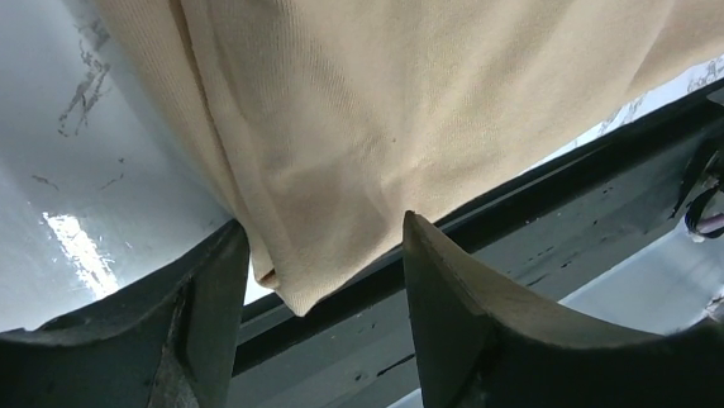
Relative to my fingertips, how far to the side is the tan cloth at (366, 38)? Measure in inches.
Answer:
0.4 inches right
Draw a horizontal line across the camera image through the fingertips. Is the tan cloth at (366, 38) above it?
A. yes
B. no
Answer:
A
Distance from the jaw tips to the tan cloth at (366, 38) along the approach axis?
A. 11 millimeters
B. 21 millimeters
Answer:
B
